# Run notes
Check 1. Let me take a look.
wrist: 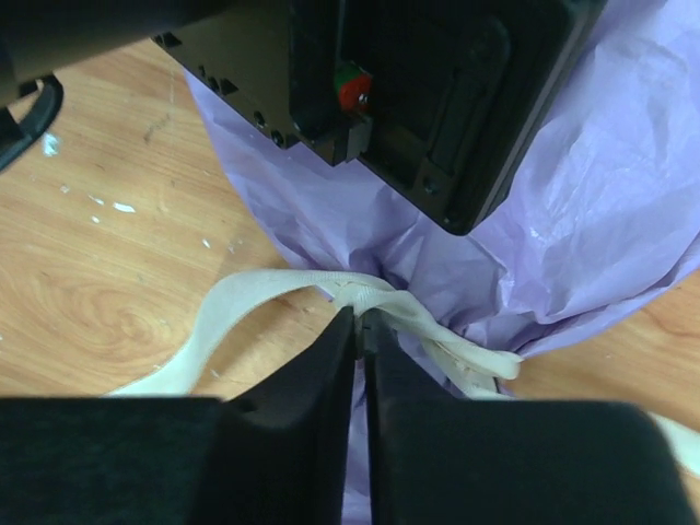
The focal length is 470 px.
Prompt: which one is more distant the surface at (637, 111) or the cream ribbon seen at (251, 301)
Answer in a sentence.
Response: The cream ribbon seen at (251, 301) is further away.

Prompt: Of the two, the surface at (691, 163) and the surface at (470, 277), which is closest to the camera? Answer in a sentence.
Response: That's the surface at (691, 163).

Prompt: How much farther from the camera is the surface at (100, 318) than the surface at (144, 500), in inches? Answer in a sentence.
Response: Depth difference is 6.8 inches.

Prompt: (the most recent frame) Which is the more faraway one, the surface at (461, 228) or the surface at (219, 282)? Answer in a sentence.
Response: The surface at (219, 282) is further away.

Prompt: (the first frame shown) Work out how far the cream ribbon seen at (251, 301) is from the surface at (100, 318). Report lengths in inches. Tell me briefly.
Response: About 2.7 inches.

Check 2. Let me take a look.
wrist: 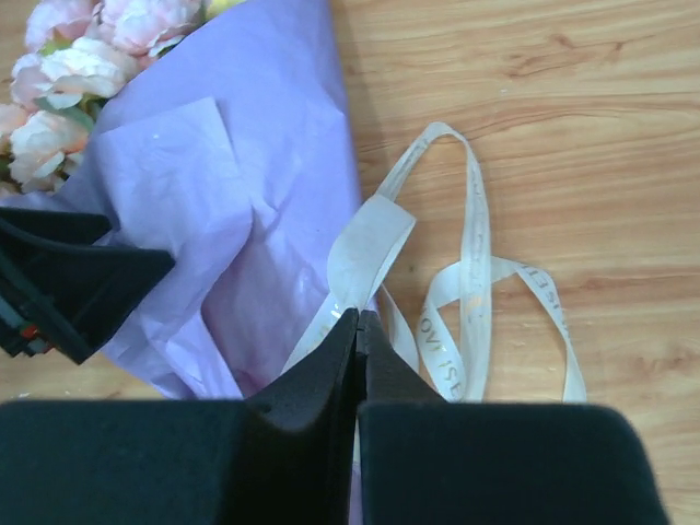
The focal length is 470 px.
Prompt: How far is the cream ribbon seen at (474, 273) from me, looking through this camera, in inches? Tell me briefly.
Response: 12.7 inches, roughly.

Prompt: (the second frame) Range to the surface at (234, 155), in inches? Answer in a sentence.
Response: Its depth is about 12.0 inches.

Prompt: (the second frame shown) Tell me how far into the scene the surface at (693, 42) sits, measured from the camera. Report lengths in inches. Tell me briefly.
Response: Estimated at 12.4 inches.

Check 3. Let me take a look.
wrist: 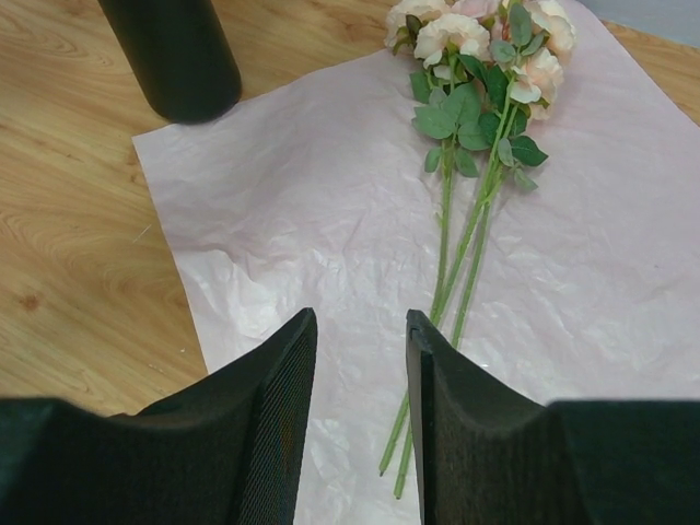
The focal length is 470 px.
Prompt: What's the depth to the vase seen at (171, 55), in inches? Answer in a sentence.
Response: It's roughly 16.7 inches from the lens.

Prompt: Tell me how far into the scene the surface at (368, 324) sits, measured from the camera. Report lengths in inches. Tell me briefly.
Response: Depth: 15.1 inches.

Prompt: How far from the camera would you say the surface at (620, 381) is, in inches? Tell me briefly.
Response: Looks like 13.6 inches.

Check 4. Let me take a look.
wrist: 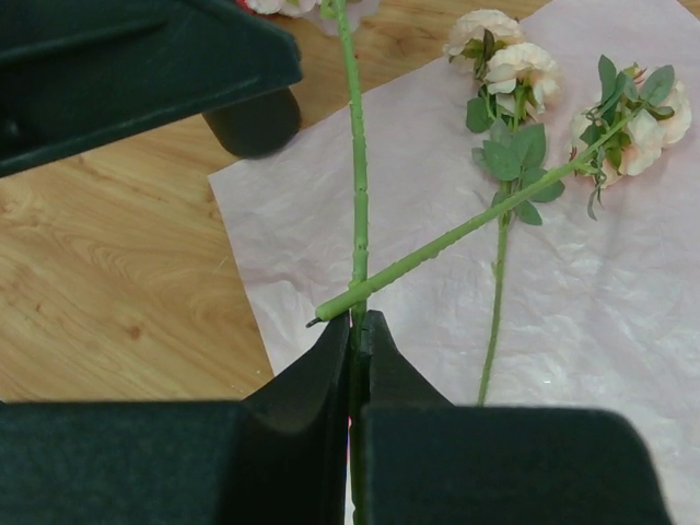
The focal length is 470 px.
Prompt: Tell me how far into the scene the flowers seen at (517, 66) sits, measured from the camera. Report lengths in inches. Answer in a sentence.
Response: The flowers seen at (517, 66) sit about 16.5 inches away.

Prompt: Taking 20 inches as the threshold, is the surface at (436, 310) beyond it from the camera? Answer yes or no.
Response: no

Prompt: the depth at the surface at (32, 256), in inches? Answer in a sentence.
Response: It's 21.9 inches away.

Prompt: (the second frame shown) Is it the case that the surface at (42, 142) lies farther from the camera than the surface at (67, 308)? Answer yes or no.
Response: yes

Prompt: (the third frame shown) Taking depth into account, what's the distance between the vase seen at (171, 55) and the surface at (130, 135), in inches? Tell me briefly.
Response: ~4.3 inches

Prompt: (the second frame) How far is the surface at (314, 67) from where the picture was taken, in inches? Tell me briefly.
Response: 12.5 inches or so.

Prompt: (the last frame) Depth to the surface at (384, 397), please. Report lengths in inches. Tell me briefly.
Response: Somewhere near 3.1 inches.

